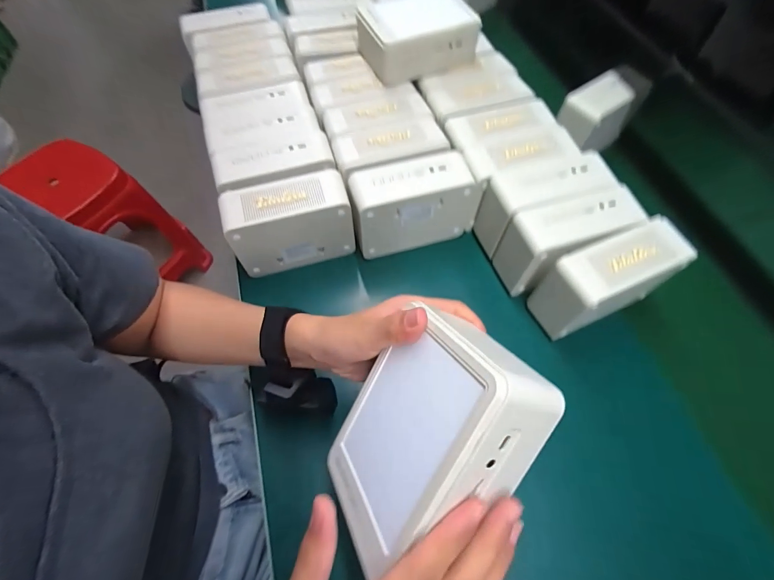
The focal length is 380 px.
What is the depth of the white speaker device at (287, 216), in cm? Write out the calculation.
Endpoints: (224, 237), (351, 209)
Physical span: about 15.4 cm
Apparent span = sqrt((351 - 224)^2 + (237 - 209)^2) = 130 px
Distance = focal length * physical span / apparent span = 380 * 15.4 / 130 = 45.0 cm
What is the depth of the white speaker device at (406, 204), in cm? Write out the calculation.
Endpoints: (353, 219), (481, 190)
Physical span: about 16.3 cm
Apparent span = sqrt((481 - 353)^2 + (219 - 190)^2) = 131 px
Distance = focal length * physical span / apparent span = 380 * 16.3 / 131 = 47.3 cm
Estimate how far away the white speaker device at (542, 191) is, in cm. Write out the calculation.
Endpoints: (473, 231), (601, 156)
Physical span: about 18.1 cm
Apparent span = sqrt((601 - 473)^2 + (231 - 156)^2) = 148 px
Distance = focal length * physical span / apparent span = 380 * 18.1 / 148 = 46.5 cm
